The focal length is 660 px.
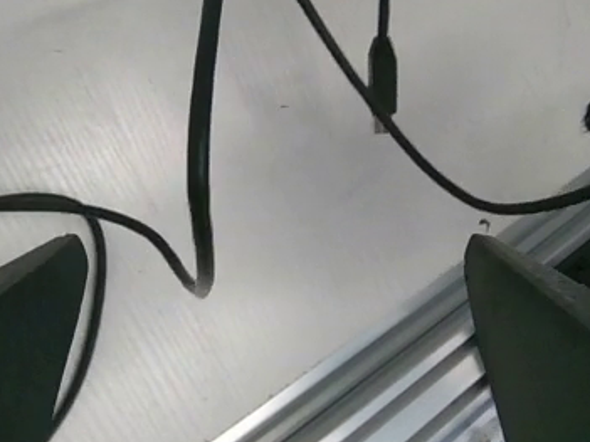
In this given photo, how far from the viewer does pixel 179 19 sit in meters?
0.361

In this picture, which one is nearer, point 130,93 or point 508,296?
point 508,296

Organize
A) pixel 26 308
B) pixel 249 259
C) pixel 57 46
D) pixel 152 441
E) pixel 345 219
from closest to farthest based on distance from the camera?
pixel 26 308 < pixel 57 46 < pixel 152 441 < pixel 249 259 < pixel 345 219

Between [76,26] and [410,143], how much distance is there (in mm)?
224

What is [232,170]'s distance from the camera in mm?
378

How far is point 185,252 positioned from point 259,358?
0.255 feet

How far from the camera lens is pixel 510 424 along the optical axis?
127 mm

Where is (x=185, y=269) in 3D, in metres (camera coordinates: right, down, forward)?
(-0.060, 0.026, 0.365)

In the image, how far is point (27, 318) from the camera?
0.119 m

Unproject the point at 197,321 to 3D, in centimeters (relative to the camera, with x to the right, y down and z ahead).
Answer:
(-5.4, 5.5, 36.9)

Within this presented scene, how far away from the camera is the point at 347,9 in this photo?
16.34 inches

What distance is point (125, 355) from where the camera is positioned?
350mm

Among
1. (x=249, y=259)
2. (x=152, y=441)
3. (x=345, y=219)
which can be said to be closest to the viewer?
(x=152, y=441)

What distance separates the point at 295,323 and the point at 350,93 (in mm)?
147

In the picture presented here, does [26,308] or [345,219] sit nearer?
[26,308]

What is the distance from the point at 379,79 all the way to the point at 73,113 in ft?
0.516

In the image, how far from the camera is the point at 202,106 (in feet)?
1.208

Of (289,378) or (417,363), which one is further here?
(417,363)

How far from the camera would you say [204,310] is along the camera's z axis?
37.1 centimetres

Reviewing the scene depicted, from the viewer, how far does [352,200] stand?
0.418m

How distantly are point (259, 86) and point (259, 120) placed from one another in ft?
0.066

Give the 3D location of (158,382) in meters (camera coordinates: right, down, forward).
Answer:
(-0.073, 0.086, 0.359)

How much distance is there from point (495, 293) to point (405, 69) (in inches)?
12.92
